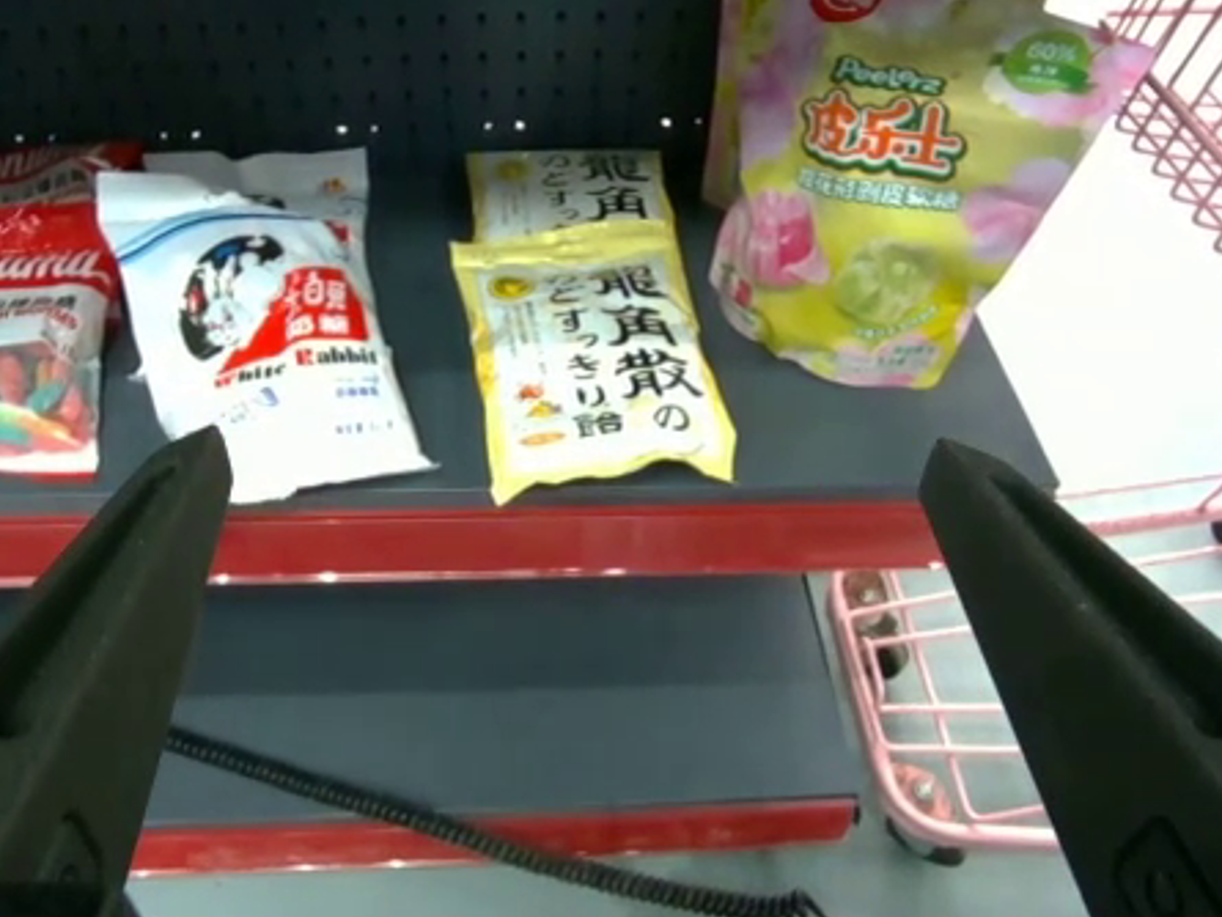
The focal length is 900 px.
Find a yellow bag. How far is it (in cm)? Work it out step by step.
Pixel: (600, 388)
Edges: (479, 379), (699, 346)
Span in the image = sqrt((699 - 479)^2 + (379 - 346)^2) = 222 px
Real span: about 12.1 cm
Depth = focal length * real span / span in the image = 900 * 12.1 / 222 = 49.1 cm
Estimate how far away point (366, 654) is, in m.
0.814
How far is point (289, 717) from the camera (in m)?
0.779
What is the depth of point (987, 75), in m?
0.396
